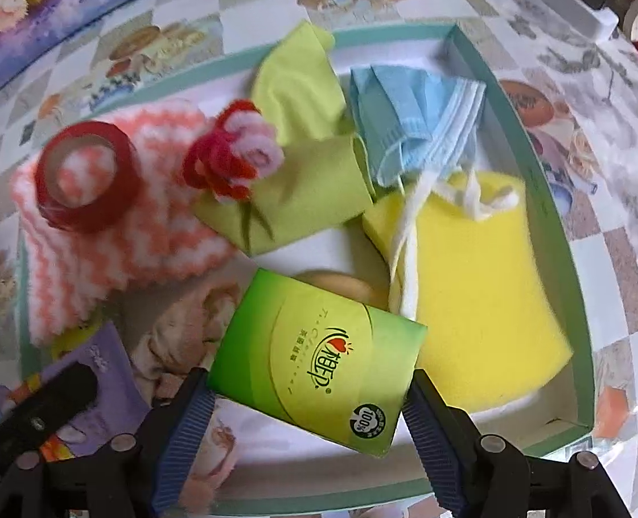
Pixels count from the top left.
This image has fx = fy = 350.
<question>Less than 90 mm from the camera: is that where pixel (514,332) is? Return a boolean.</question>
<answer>False</answer>
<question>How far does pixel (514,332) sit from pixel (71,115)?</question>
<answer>Around 348 mm.</answer>
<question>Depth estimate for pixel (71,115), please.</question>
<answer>Around 230 mm.</answer>
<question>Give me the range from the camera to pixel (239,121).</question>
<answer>Around 139 mm.</answer>
